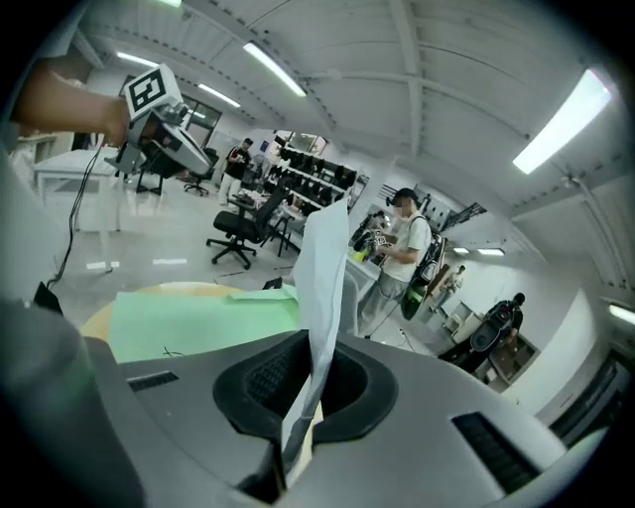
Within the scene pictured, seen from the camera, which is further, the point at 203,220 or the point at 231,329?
the point at 203,220

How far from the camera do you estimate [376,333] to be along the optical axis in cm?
186.5

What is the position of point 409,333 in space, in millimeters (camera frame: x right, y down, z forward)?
(1663, 1393, 2218)

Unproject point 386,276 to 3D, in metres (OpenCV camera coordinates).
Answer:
(0.627, 0.185, 1.241)

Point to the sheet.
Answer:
(322, 267)

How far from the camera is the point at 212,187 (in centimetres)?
377.6

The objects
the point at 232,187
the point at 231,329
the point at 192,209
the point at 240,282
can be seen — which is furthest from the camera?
the point at 232,187

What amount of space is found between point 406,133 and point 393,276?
2.44 m

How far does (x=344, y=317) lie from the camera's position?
79.7 cm

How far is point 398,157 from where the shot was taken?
223.7 centimetres

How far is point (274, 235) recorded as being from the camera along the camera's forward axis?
9.573 ft

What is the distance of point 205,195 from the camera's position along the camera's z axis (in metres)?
2.94

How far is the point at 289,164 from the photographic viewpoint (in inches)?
113.89

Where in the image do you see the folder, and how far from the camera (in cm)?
(198, 317), 29.4 cm

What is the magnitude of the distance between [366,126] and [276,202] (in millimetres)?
2506

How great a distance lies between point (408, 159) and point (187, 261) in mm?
3593

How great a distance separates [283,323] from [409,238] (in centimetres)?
115.0

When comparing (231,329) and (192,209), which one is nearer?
(231,329)

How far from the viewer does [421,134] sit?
1.66 m
